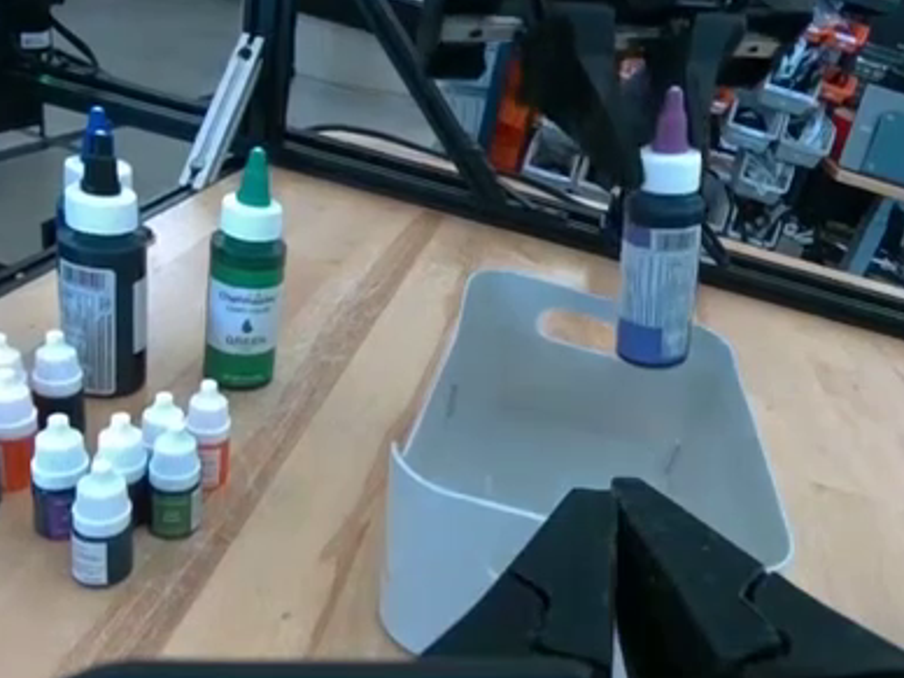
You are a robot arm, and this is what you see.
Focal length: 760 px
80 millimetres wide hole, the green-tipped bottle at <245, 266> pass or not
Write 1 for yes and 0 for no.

1

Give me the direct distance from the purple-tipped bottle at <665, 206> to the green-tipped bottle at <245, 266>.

196 millimetres.

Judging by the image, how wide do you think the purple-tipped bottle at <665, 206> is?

31 millimetres.

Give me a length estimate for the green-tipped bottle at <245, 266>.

119 millimetres.

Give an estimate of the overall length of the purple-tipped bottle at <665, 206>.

119 millimetres.

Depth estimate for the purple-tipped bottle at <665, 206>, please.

312 millimetres.

